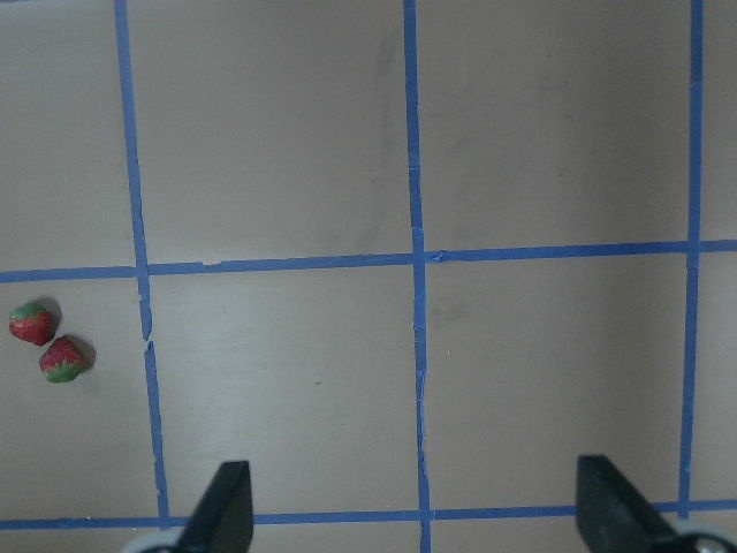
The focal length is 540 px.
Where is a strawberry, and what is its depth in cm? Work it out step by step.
Location: (29, 325)
Edge pixels: (31, 303), (31, 341)
Apparent span = 341 - 303 = 38 px
Physical span ≈ 3.3 cm
Depth = focal length × physical span / apparent span = 540 × 3.3 / 38 = 46.9 cm
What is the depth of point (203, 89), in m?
0.452
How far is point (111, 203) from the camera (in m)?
0.465
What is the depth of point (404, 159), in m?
0.456
